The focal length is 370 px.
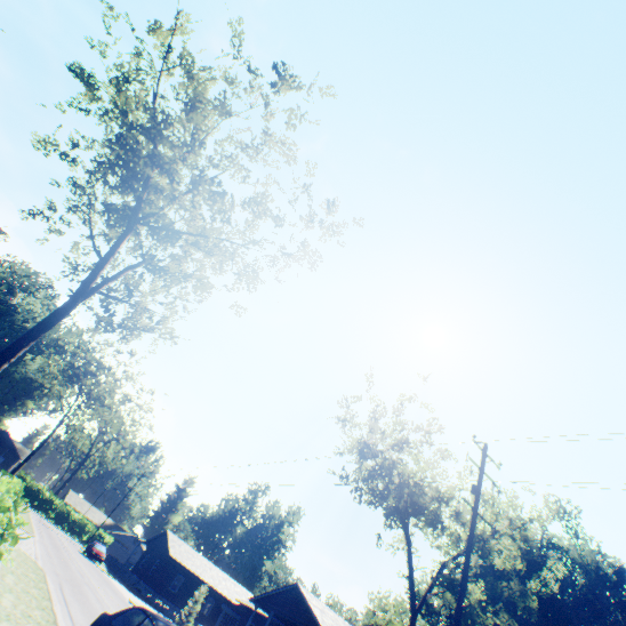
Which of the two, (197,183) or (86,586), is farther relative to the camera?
(86,586)

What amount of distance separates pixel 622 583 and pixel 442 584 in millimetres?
32688

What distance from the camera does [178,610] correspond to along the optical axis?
44.3 m

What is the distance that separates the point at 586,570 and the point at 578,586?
2163 millimetres

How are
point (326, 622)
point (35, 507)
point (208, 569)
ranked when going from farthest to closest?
point (35, 507) → point (208, 569) → point (326, 622)

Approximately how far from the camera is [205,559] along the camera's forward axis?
51.4 meters

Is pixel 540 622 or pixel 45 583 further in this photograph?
pixel 540 622

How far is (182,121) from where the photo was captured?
19329 millimetres

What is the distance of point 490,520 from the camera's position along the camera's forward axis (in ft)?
77.4

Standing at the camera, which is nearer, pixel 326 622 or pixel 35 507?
pixel 326 622

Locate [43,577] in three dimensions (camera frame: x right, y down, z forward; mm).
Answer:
(-10470, 10197, 14859)

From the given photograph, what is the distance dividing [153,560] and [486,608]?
4256cm

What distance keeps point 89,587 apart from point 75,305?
54.3ft

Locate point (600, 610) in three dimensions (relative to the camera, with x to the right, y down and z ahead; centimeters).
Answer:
(2981, 3055, 3869)

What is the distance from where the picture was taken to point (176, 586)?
175ft

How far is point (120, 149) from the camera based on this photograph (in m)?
19.4

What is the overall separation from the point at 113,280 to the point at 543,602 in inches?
1999

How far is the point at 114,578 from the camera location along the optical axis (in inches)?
1573

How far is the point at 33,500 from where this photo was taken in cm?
6424

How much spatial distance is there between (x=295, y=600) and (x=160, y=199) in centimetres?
3082

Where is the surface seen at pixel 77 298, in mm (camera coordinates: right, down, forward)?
(-11226, -806, 17591)

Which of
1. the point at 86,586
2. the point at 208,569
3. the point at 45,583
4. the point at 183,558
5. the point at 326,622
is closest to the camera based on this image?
the point at 45,583

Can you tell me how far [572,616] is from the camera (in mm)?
37382
